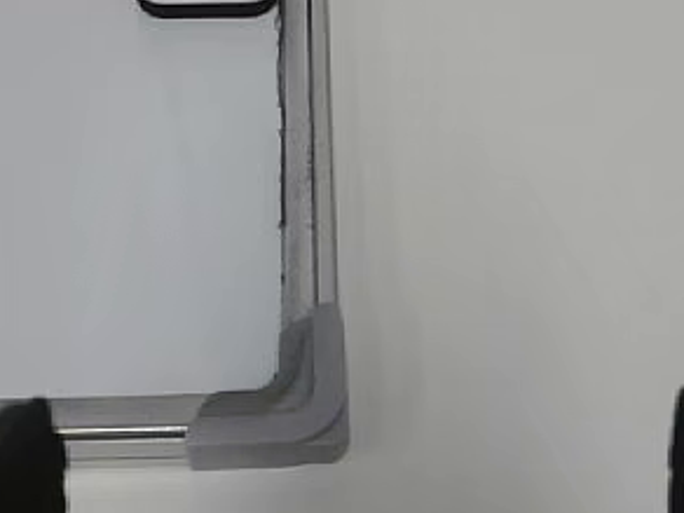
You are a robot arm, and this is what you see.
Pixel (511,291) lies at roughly 0.382 m from the camera.
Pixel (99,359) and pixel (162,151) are 0.084 m apart.
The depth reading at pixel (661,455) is 0.350 m.
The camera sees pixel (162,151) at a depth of 0.405 m.
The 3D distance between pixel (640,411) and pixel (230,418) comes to 0.128 m.
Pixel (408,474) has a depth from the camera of 0.345 m.
